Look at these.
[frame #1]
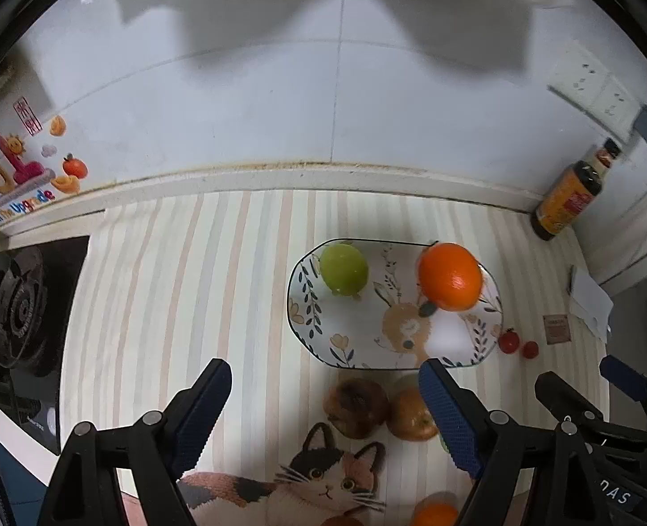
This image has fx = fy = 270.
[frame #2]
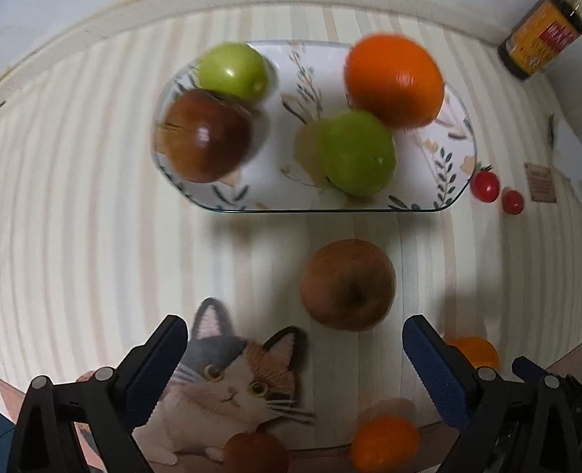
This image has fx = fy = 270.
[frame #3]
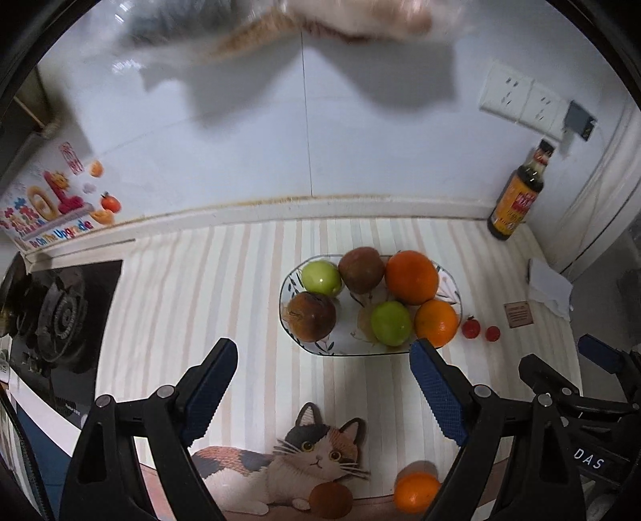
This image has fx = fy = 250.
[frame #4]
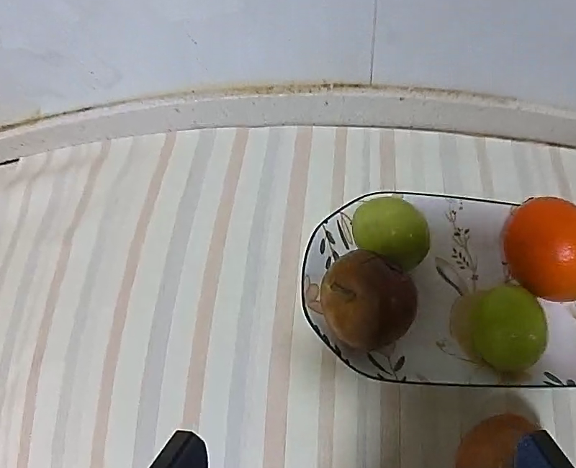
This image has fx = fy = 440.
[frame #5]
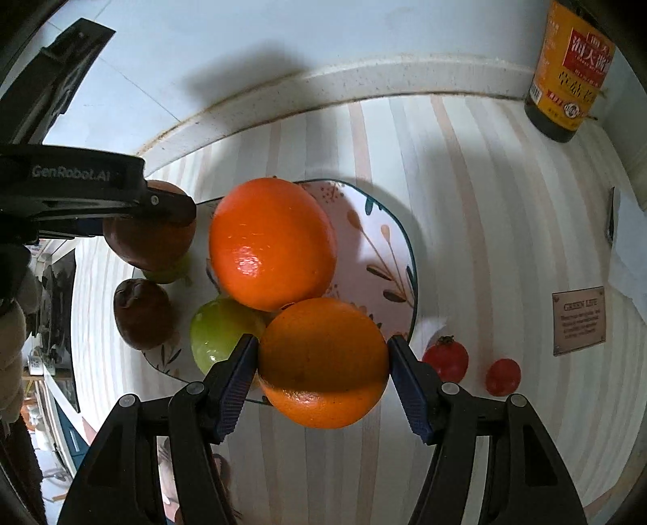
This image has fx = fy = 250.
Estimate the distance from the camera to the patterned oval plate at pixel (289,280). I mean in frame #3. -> 36.3 cm
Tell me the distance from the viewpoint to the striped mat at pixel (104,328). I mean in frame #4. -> 34.5 cm
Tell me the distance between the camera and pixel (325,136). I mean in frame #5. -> 20.6 cm
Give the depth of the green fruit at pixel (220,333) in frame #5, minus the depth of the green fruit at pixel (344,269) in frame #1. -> -15.1 cm
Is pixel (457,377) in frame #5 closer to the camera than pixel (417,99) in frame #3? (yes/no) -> yes
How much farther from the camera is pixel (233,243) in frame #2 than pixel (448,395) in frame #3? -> 13.0 cm
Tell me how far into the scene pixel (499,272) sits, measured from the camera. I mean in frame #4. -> 32.5 cm
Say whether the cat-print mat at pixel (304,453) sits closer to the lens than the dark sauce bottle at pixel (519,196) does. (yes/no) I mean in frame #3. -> yes
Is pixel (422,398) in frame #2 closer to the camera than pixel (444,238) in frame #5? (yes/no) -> no
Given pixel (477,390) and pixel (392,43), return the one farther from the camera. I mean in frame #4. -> pixel (392,43)
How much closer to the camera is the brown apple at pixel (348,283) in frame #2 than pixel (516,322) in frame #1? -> 17.6 cm
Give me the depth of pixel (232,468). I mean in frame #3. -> 24.1 cm
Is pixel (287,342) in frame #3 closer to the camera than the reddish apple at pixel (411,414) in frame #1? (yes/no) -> no
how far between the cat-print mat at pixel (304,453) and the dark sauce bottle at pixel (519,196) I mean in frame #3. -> 54.8 cm
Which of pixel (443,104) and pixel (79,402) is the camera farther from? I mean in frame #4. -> pixel (443,104)
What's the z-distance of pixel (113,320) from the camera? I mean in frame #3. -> 34.9 cm
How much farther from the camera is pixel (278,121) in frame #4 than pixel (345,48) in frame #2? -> 24.0 cm
